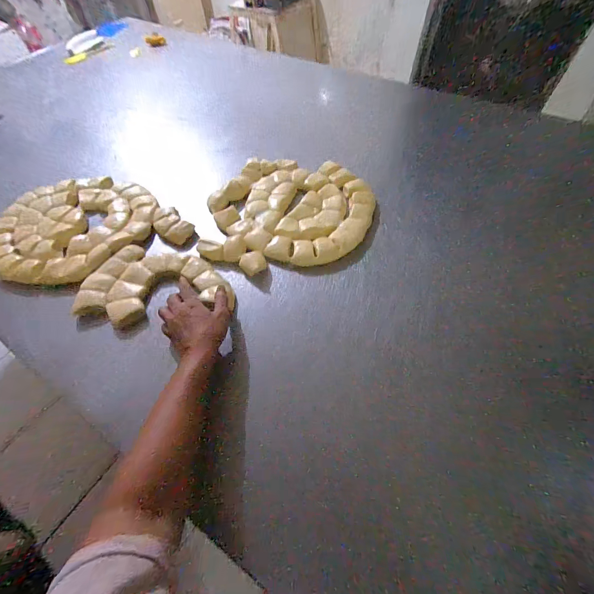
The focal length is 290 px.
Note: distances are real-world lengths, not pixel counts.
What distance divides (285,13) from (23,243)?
255.7cm

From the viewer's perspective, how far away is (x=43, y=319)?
51.4 centimetres

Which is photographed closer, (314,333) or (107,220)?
(314,333)

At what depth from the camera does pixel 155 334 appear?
490mm

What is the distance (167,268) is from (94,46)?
1.268 m

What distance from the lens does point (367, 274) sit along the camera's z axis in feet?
1.740

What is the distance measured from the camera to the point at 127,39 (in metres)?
1.213

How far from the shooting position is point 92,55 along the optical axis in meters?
1.129

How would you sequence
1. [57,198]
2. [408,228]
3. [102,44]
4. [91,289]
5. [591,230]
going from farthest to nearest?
1. [102,44]
2. [57,198]
3. [408,228]
4. [91,289]
5. [591,230]

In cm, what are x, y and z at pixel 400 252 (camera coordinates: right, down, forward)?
(19.7, -8.4, 55.8)

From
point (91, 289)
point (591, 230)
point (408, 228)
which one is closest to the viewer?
point (591, 230)

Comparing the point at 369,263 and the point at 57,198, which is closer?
the point at 369,263

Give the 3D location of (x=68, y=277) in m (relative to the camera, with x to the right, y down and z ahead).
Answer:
(-0.406, -0.034, 0.522)

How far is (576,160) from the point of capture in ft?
1.473

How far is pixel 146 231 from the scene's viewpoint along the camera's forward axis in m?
0.592

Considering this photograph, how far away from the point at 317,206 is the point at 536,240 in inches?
15.30

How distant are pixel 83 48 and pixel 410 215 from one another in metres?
1.441

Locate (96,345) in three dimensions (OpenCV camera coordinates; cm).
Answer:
(-32.7, 7.9, 48.1)

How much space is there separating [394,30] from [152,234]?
252.6 cm

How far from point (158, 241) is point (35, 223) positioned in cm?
27.2

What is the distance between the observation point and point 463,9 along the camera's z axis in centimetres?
64.6

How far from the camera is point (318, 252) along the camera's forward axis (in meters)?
0.540
